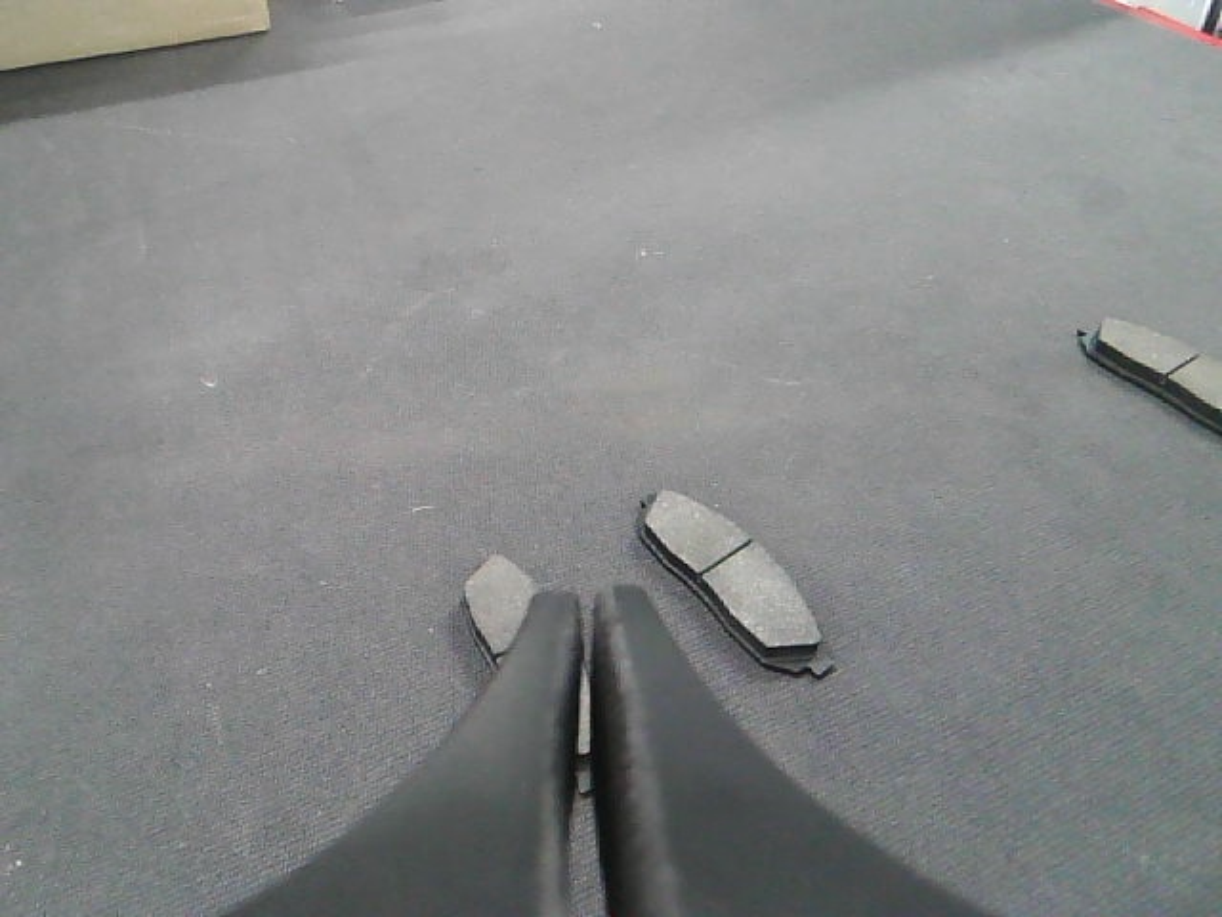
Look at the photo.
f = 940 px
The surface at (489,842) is 270 millimeters above the table.
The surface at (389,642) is 0 millimeters above the table.
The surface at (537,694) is 254 millimeters above the table.
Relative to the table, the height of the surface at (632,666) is 253 millimeters.
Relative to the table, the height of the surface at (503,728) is 258 millimeters.
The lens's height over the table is 341 millimeters.
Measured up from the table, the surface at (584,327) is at 0 millimeters.
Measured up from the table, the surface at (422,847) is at 271 millimeters.
